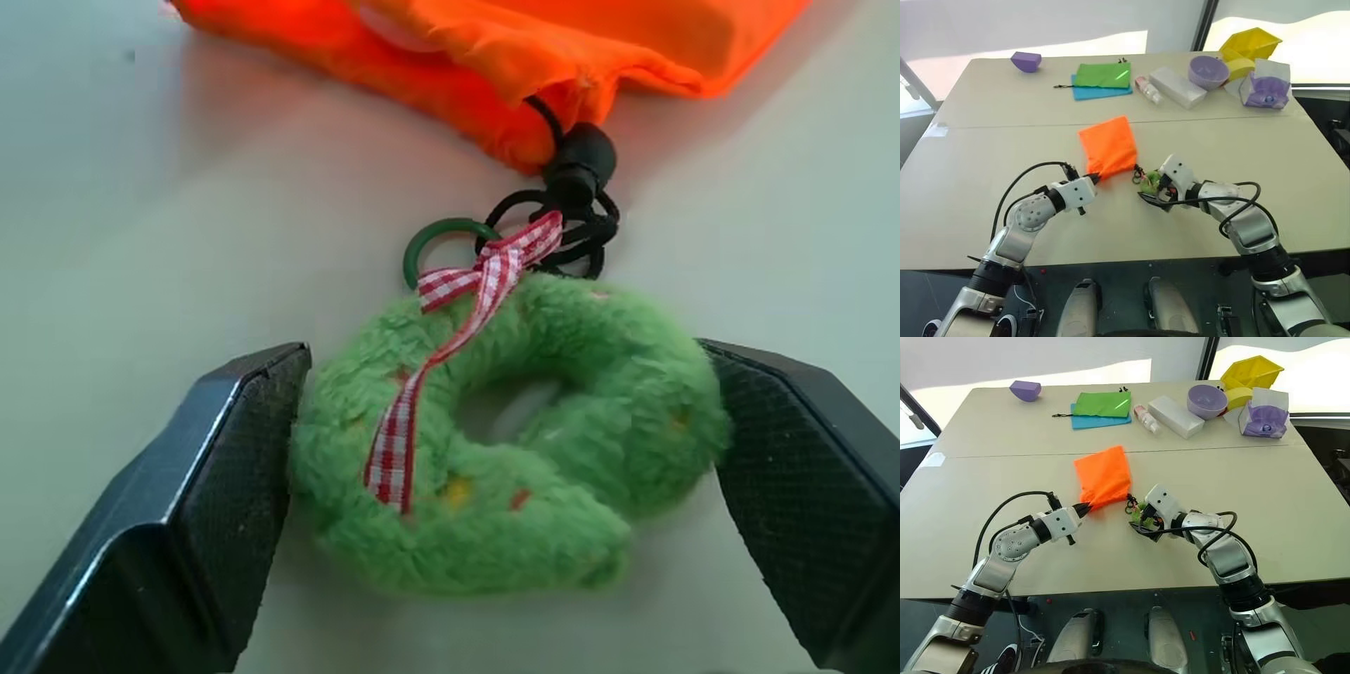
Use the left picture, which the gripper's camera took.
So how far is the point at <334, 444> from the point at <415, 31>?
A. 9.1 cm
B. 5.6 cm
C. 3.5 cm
A
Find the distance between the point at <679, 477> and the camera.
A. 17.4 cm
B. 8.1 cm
B
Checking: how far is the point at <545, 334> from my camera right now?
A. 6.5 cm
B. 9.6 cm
B
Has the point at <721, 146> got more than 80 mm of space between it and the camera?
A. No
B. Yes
B
